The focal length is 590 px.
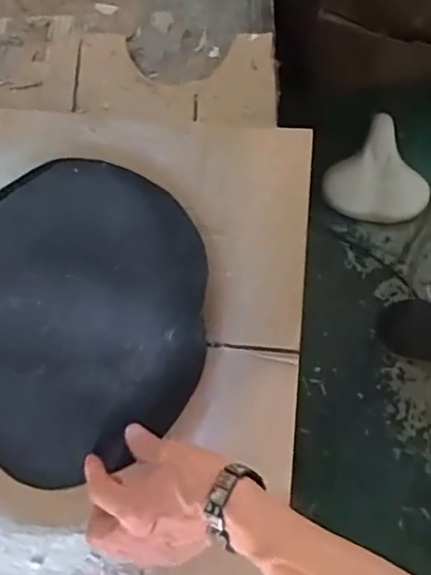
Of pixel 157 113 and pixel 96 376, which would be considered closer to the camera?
pixel 96 376

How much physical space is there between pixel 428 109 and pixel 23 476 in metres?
1.148

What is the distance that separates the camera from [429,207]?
1352 mm

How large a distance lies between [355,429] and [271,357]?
79.5 cm

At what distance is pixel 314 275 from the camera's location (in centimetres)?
137.0

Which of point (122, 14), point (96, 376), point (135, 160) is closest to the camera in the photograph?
point (96, 376)

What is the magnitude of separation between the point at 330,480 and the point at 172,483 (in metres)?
0.896

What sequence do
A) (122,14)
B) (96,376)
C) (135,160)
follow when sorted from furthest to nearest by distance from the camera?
(122,14), (135,160), (96,376)

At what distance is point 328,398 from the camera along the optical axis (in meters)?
1.342

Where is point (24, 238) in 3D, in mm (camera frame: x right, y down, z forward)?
(-188, -53, 606)

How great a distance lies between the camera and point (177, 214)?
23.66 inches

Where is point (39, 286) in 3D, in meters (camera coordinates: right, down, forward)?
(-0.170, -0.005, 0.605)

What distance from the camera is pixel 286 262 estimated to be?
62.7 cm

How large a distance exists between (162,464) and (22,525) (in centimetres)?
20.1

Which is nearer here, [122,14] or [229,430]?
[229,430]

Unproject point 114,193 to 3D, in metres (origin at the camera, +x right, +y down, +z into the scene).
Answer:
(-0.102, -0.098, 0.604)

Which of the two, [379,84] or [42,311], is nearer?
[42,311]

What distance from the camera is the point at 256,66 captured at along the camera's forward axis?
67.0cm

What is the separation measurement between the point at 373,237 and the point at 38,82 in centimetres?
90.1

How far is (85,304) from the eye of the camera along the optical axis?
1.972 feet

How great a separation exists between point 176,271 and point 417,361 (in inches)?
35.44

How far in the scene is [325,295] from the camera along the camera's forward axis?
1358 millimetres

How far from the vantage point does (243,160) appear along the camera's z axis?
63.8 centimetres
